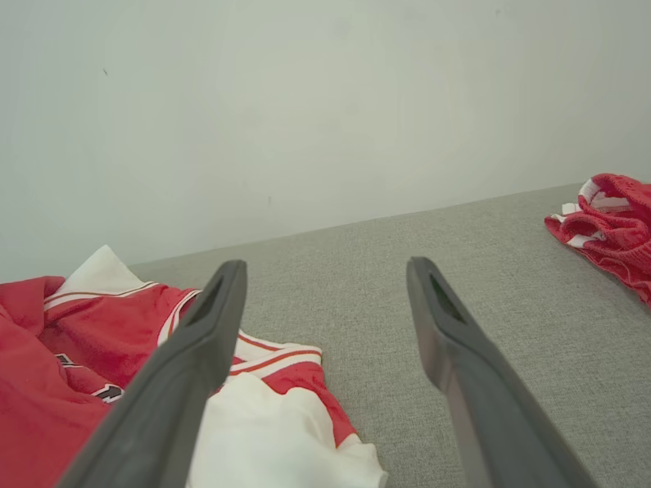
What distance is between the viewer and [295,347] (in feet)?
0.907

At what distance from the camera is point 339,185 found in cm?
65.5

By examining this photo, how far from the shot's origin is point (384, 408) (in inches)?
9.15

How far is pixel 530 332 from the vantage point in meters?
0.257

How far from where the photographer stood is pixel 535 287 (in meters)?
0.296

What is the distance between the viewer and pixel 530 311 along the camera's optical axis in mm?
275

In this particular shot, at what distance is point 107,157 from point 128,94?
4.36 inches

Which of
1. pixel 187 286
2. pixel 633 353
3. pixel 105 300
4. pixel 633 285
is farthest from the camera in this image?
pixel 187 286

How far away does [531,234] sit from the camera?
0.368 m

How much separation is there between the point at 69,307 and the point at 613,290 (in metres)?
0.418

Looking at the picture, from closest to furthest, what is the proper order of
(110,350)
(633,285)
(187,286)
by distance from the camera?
(633,285) → (110,350) → (187,286)

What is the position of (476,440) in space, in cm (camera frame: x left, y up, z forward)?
(-2.6, -3.4, 6.6)

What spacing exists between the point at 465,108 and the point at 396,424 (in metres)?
0.513

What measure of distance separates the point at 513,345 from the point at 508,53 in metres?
0.480

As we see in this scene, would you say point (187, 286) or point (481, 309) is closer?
point (481, 309)

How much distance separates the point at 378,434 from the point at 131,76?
61.9 centimetres

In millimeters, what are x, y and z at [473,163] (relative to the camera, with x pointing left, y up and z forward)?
(-234, 128, 626)

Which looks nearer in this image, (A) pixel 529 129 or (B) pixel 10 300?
(B) pixel 10 300

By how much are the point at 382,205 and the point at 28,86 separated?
1.907ft

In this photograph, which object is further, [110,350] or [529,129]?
[529,129]

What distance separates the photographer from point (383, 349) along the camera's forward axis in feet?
0.897

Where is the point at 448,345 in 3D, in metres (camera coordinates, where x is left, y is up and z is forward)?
(-0.026, -0.021, 0.082)

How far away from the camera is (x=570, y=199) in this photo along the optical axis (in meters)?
0.435
